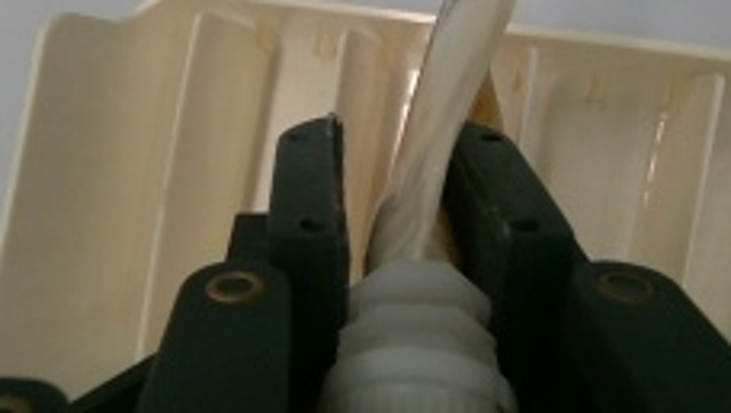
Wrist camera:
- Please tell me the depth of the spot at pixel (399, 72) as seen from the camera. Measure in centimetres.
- 26.1 centimetres.
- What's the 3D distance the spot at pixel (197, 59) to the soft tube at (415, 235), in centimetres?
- 15.2 centimetres.
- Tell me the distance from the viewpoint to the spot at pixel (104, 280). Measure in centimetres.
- 24.9 centimetres.
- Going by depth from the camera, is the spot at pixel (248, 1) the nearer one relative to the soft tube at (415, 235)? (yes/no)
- No.
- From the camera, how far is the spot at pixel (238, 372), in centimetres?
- 6.2 centimetres.
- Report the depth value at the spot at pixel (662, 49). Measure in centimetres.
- 20.5 centimetres.
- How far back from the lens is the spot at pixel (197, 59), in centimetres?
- 22.3 centimetres.
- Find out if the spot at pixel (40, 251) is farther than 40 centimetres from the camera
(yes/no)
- No.
